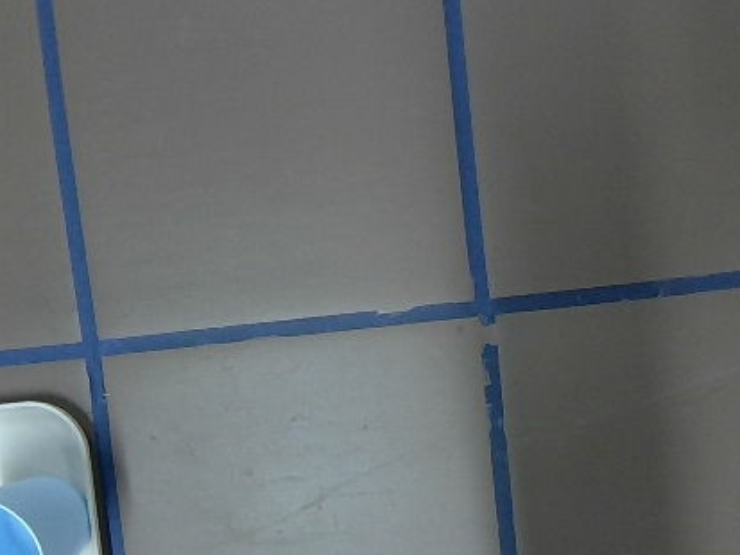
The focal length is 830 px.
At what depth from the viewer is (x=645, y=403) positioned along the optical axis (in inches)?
18.99

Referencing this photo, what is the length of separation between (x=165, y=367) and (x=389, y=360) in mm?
137

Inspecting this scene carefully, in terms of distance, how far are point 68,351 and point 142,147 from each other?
13.2cm

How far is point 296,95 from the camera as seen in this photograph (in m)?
0.49

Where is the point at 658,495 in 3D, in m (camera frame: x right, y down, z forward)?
(0.171, 0.129, 0.483)

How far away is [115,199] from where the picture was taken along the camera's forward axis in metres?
0.51

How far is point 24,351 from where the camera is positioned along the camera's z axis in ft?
1.69

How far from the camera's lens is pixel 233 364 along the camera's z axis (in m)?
0.50

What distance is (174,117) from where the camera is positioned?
1.645 feet

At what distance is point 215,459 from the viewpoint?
506 millimetres

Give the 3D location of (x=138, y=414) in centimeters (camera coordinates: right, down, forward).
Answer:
(-14.1, 8.4, 50.9)

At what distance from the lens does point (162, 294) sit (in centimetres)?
50.5

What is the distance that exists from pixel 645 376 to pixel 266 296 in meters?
0.23

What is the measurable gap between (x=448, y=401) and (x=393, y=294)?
0.07 m

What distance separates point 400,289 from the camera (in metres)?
0.49

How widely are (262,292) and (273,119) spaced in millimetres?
103

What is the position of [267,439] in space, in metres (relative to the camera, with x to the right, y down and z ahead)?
(-0.062, 0.099, 0.503)

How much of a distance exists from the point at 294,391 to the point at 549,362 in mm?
153
